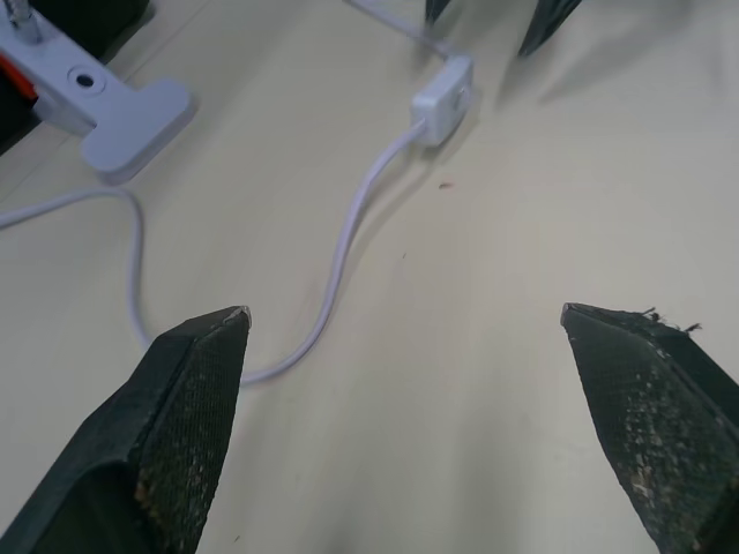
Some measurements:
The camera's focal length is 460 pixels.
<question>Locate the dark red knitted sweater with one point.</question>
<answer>I'd need a view that shows the dark red knitted sweater, and this one doesn't.</answer>
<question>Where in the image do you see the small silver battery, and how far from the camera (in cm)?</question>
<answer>I don't see any small silver battery in this image.</answer>
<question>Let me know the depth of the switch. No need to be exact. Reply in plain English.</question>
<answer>About 22 centimetres.</answer>
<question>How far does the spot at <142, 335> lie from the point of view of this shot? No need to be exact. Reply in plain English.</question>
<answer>Maybe 21 centimetres.</answer>
